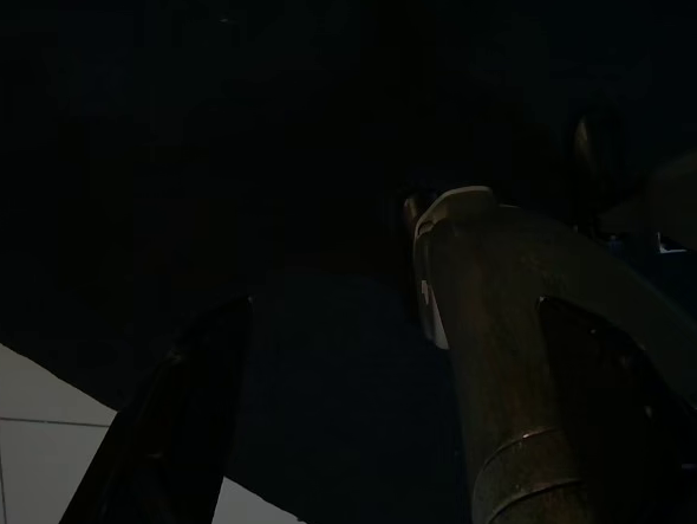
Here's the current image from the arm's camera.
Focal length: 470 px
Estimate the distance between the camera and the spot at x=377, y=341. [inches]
28.2 inches
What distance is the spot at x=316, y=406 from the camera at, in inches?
29.5 inches
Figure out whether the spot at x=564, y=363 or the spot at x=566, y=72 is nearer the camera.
The spot at x=564, y=363
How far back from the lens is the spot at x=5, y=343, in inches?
29.0 inches
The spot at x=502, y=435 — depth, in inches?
4.6 inches
